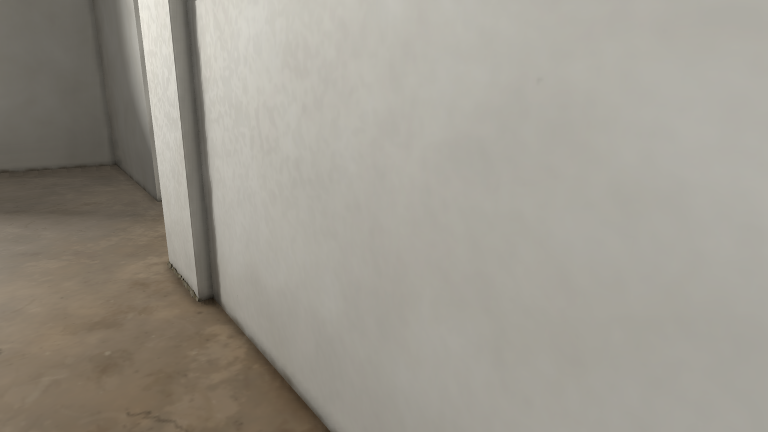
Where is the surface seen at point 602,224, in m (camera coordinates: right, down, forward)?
(0.166, 0.006, 0.328)

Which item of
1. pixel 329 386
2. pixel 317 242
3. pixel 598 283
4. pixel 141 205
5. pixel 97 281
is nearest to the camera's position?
pixel 598 283

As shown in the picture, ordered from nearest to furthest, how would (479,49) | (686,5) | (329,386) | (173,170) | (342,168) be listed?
1. (686,5)
2. (479,49)
3. (342,168)
4. (329,386)
5. (173,170)

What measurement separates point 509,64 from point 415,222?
200mm

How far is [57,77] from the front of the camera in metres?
2.98

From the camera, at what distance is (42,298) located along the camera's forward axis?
1211mm

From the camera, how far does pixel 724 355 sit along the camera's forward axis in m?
0.28

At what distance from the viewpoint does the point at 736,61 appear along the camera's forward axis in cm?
25.2

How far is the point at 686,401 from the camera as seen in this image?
301 millimetres

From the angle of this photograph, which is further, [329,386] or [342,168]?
[329,386]

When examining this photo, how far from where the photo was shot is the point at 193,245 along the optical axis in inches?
45.94

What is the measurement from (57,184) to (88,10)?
130.0cm

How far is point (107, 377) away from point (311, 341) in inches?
18.49

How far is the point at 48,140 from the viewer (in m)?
3.03

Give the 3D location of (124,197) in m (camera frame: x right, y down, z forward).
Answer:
(-1.410, -0.100, 2.344)

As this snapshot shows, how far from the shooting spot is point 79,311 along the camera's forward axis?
1146mm

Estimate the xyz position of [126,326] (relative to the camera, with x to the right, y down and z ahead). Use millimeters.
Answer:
(-644, 276, 1079)

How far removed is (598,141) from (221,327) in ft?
3.31

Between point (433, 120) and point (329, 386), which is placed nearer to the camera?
point (433, 120)

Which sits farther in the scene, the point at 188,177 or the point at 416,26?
the point at 188,177

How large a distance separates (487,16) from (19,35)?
3.61 metres

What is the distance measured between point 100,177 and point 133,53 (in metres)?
1.06

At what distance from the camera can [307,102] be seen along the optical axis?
650 mm
